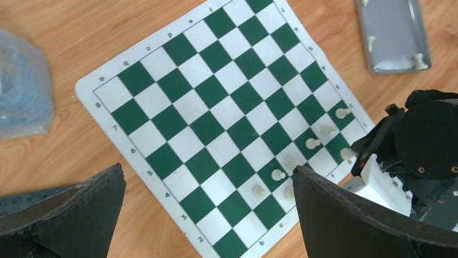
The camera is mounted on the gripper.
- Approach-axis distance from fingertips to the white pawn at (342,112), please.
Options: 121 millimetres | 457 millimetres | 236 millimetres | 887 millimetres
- 236 millimetres
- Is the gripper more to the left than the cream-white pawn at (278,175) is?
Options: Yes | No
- Yes
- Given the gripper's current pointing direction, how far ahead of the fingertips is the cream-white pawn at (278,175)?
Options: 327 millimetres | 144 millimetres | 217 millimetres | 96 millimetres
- 144 millimetres
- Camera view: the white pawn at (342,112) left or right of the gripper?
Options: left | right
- right
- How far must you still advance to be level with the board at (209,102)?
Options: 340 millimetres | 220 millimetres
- 220 millimetres
